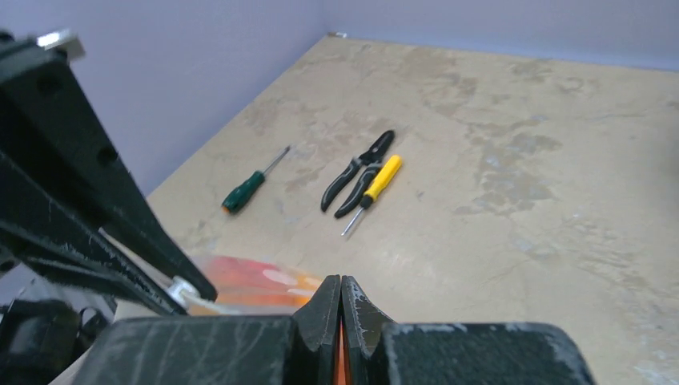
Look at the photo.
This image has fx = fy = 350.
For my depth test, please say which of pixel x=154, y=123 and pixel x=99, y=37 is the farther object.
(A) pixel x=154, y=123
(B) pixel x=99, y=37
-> A
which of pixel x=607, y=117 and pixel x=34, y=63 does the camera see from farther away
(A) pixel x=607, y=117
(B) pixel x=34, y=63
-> A
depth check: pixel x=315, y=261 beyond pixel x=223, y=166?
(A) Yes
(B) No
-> B
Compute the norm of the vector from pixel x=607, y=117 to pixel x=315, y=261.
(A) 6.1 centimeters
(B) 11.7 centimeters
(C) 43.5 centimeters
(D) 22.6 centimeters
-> C
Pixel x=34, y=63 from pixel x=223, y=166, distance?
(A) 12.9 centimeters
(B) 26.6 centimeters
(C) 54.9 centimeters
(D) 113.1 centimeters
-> C
